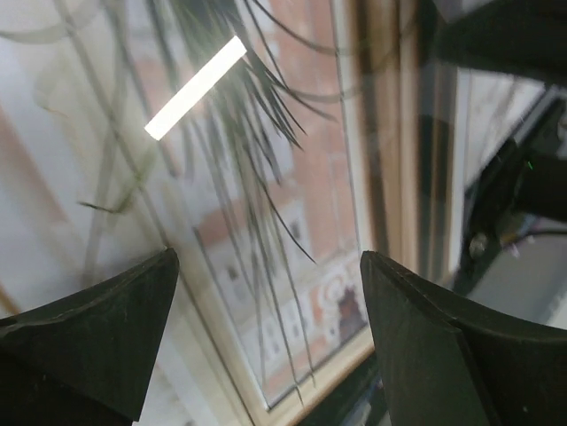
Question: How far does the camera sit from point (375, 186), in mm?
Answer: I'd estimate 226 millimetres.

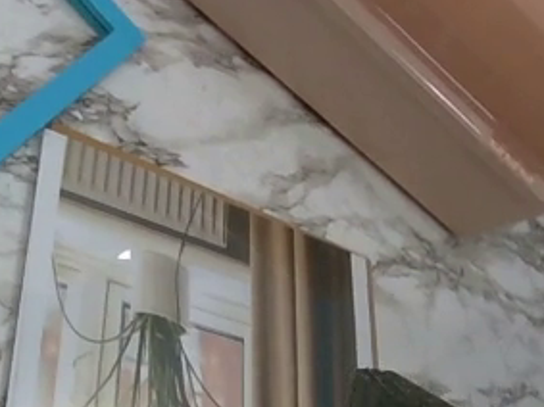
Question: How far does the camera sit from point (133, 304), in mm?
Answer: I'd estimate 477 millimetres.

